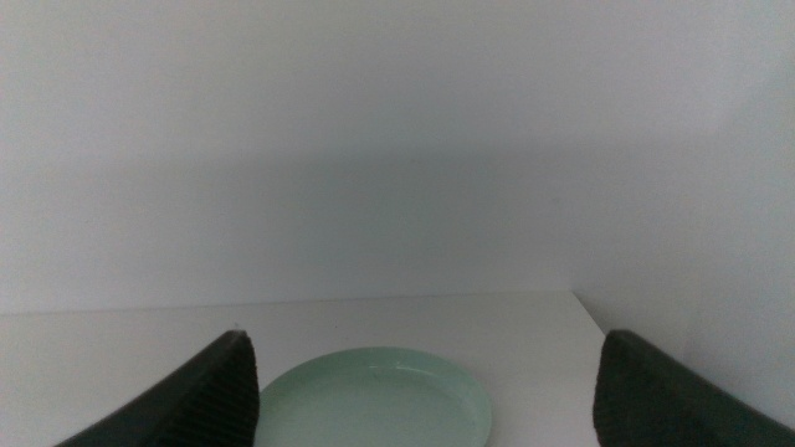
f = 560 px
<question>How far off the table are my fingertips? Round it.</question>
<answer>21 centimetres</answer>
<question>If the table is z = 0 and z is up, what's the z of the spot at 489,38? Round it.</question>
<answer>29 centimetres</answer>
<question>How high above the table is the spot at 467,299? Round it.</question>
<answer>0 centimetres</answer>
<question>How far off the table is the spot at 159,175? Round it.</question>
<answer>16 centimetres</answer>
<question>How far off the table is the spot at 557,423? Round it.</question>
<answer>0 centimetres</answer>
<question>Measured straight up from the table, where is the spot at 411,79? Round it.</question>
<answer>25 centimetres</answer>
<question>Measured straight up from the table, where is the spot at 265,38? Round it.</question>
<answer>30 centimetres</answer>
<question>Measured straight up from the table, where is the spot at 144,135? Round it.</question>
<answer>21 centimetres</answer>
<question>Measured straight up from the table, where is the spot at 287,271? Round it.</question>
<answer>4 centimetres</answer>
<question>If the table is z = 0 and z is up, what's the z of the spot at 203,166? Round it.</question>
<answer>17 centimetres</answer>
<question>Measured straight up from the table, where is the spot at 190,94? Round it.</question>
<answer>25 centimetres</answer>
